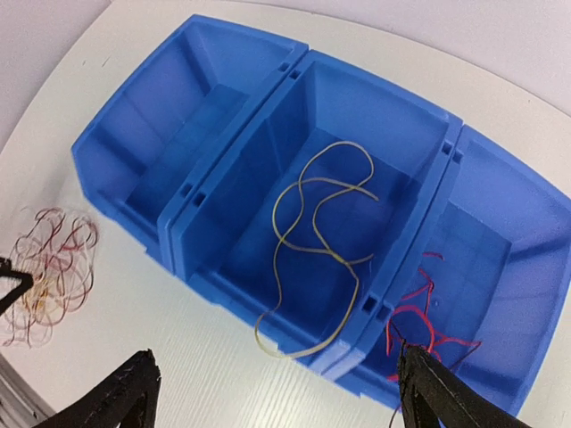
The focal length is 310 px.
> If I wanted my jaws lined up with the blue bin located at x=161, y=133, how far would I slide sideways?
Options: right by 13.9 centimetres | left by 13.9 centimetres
left by 13.9 centimetres
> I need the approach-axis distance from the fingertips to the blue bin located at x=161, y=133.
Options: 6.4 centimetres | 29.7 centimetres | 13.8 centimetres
29.7 centimetres
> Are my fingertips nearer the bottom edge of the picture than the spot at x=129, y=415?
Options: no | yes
no
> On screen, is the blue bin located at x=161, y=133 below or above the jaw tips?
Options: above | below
above
